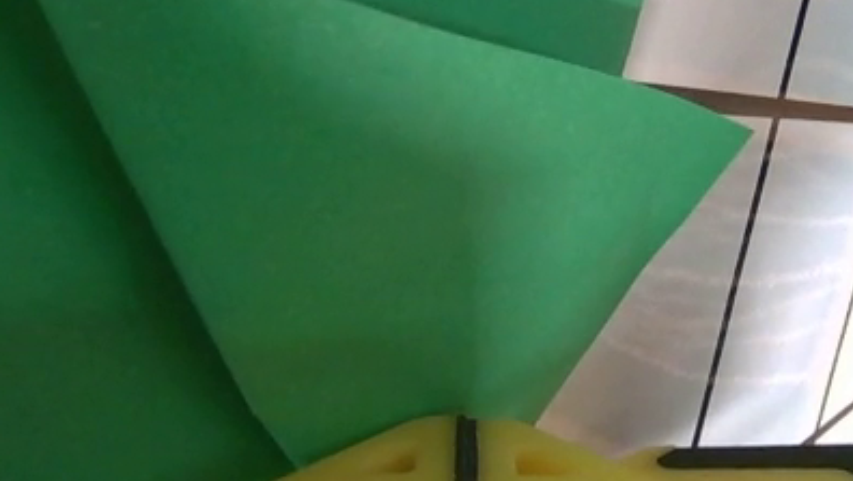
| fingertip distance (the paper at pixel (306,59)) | 4.9 centimetres |
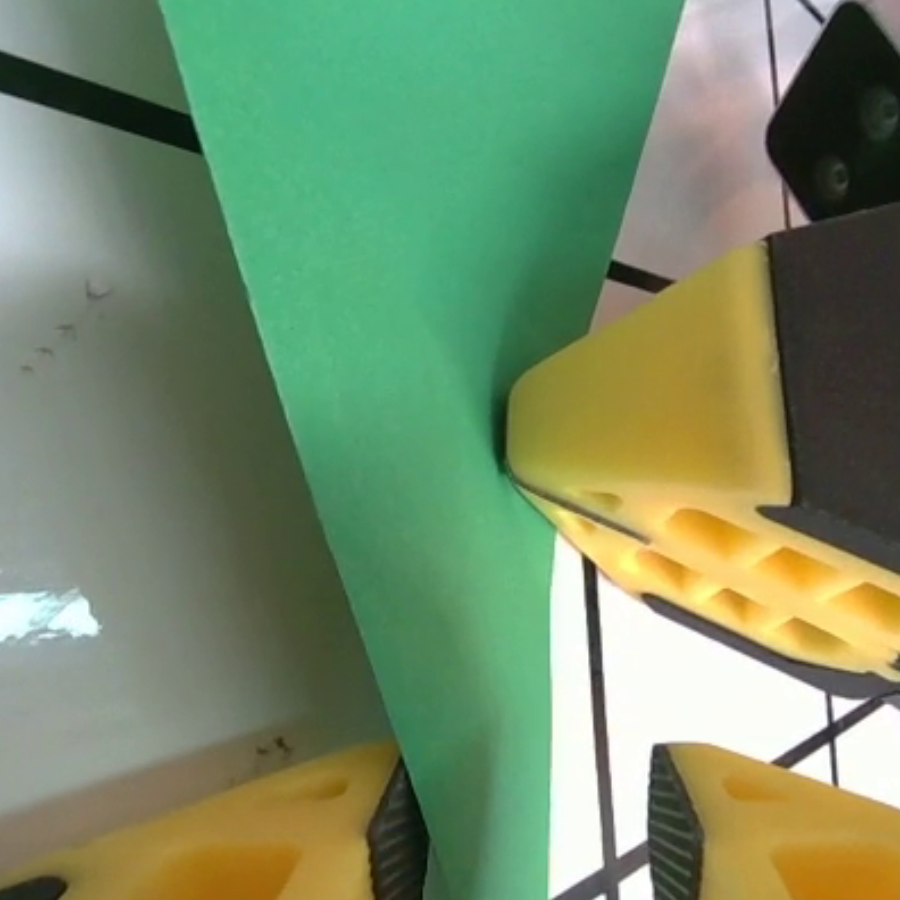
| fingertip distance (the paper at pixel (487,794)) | 2.2 centimetres |
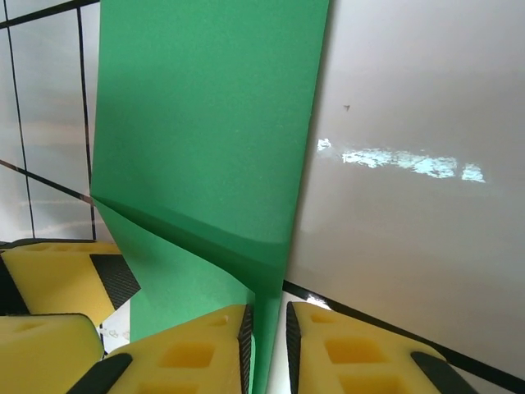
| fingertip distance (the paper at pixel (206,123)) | 6.9 centimetres |
